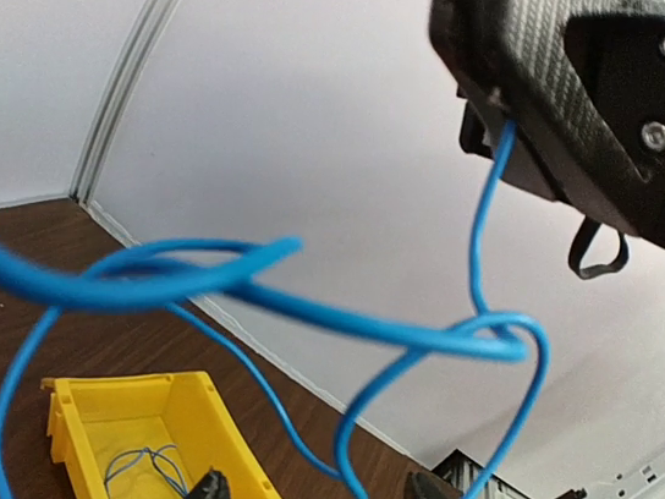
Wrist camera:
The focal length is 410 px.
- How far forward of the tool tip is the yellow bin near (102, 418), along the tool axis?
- 6.2 in ahead.
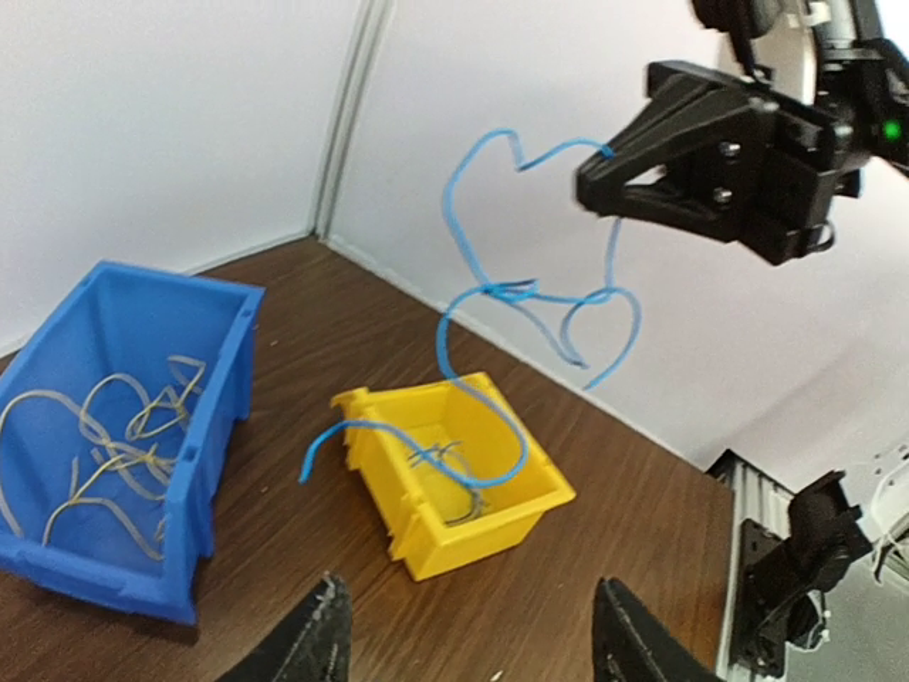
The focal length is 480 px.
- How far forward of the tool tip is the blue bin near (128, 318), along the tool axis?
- 10.0 in ahead.
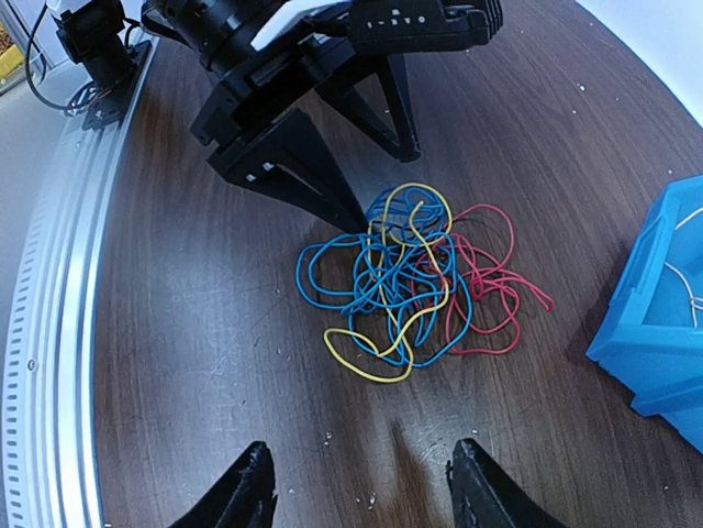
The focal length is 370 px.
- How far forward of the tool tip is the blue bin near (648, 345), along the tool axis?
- 2.2 in ahead.
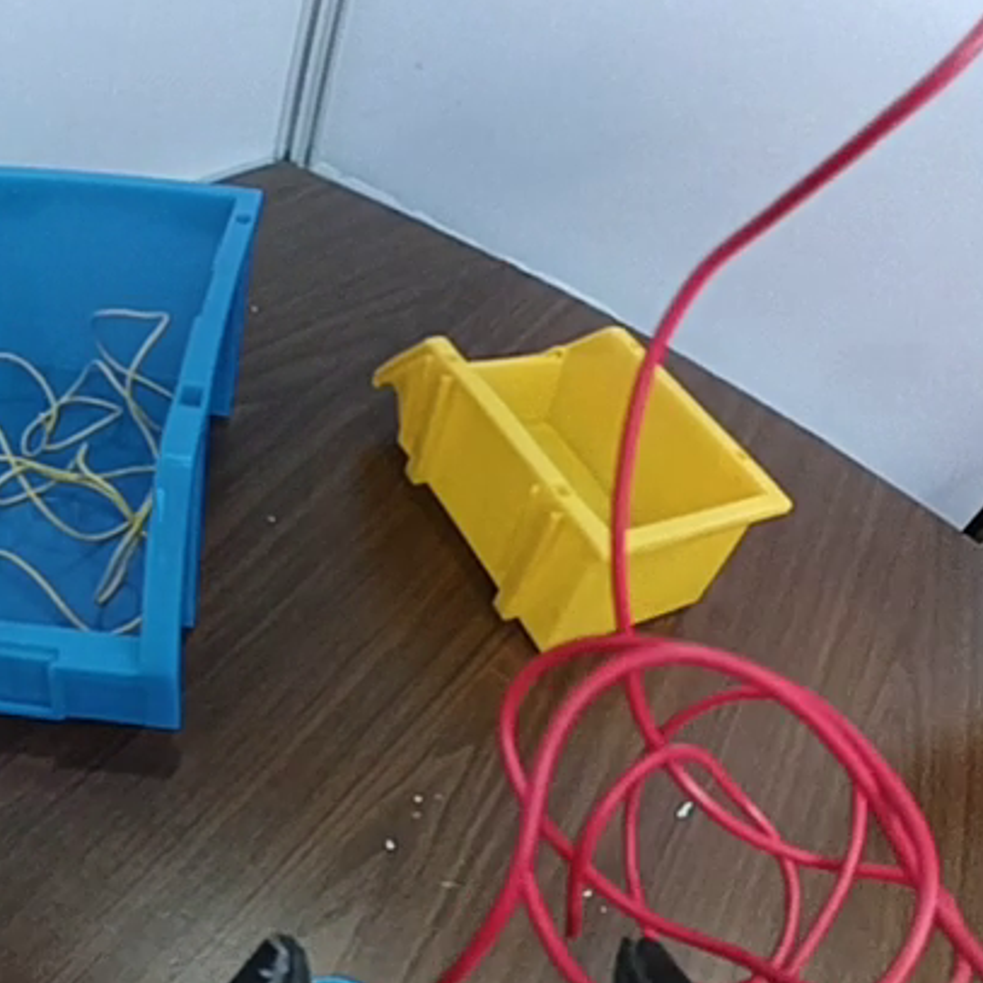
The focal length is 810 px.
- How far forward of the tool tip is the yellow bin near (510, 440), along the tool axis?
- 10.0 in ahead.
